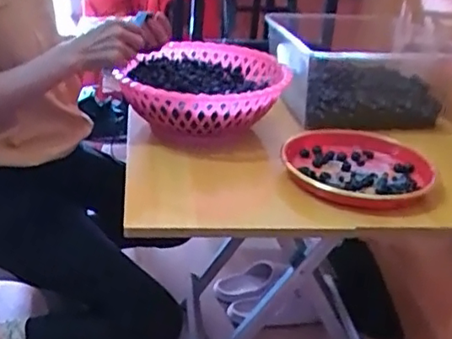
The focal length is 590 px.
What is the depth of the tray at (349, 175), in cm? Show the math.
Edges: (282, 160), (435, 178)
Real span ≈ 23.4 cm
Span in the image = sqrt((435 - 282)^2 + (178 - 160)^2) = 154 px
Depth = focal length * real span / span in the image = 590 * 23.4 / 154 = 89.6 cm
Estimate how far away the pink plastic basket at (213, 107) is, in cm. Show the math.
Edges: (112, 71), (287, 86)
Real span ≈ 30.4 cm
Span in the image = sqrt((287 - 112)^2 + (86 - 71)^2) = 176 px
Depth = focal length * real span / span in the image = 590 * 30.4 / 176 = 101.9 cm
